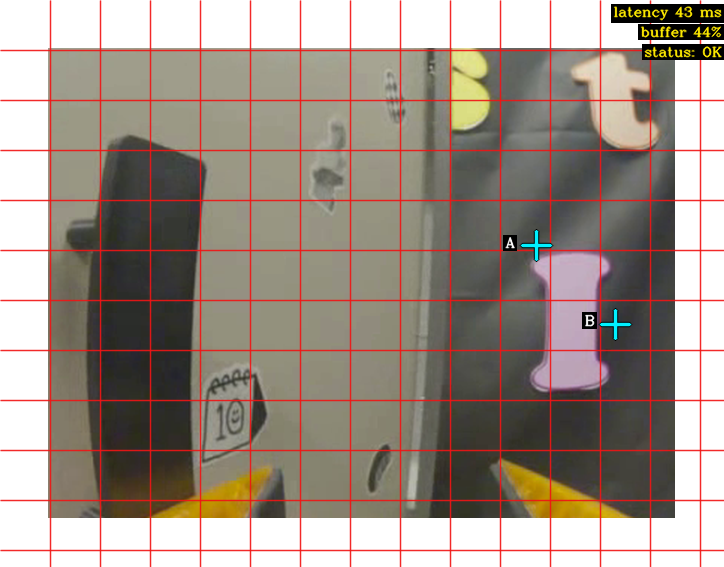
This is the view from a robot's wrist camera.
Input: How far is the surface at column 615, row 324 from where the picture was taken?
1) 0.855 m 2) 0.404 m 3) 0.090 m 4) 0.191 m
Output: 1) 0.855 m
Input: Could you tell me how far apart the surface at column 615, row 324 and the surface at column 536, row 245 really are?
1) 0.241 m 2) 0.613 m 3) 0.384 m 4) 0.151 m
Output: 1) 0.241 m
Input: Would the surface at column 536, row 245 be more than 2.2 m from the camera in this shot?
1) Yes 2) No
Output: 2) No
